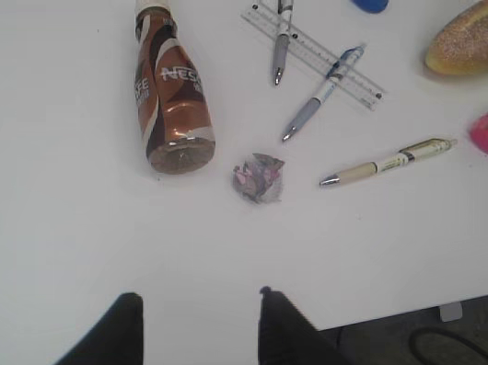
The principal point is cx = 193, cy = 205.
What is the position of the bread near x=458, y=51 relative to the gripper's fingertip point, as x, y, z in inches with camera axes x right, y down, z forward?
9.6, -7.0, 12.1
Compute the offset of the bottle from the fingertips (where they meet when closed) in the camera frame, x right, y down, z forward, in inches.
-0.7, -4.0, 8.9
